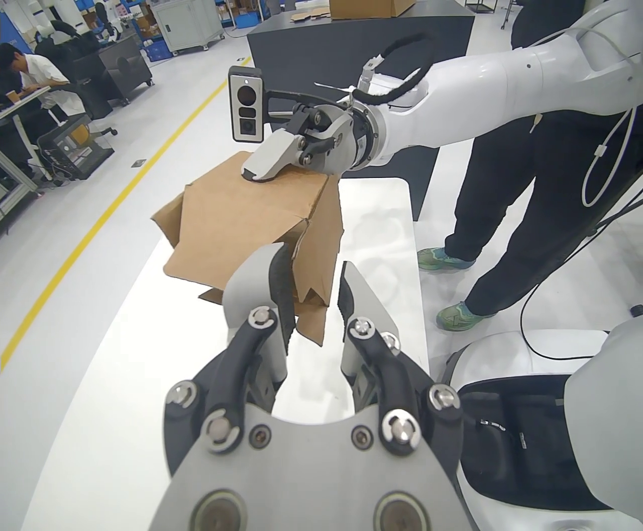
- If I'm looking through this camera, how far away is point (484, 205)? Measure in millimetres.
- It's 783 mm away.
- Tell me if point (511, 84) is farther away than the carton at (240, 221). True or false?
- true
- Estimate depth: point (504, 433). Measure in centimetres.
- Approximately 61.4 cm.
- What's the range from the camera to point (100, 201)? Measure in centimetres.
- Its depth is about 189.2 cm.
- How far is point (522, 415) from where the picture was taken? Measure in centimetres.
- About 62.6 cm.
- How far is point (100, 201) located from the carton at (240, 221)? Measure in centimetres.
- Approximately 250.6 cm.
